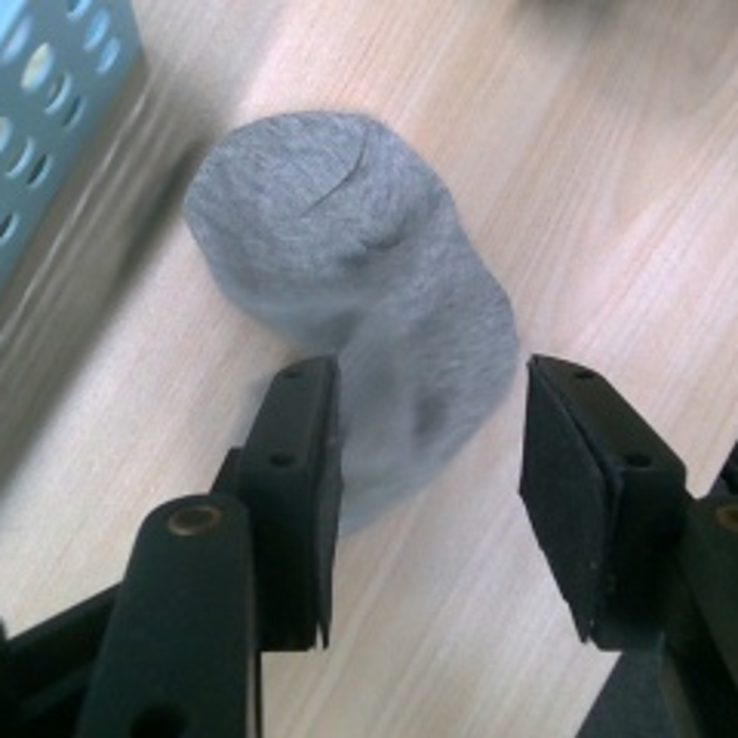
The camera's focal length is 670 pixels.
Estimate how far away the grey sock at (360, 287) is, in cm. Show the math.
Actual size ≈ 10.4 cm
Edge pixels: (274, 119), (448, 458)
Size in pixels = √((448 − 274)² + (458 − 119)²) = 381 px
Distance from the camera = focal length × actual size / size in pixels = 670 × 10.4 / 381 = 18.3 cm
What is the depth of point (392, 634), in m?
0.198
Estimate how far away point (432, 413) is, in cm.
18.9
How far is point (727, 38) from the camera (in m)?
0.200
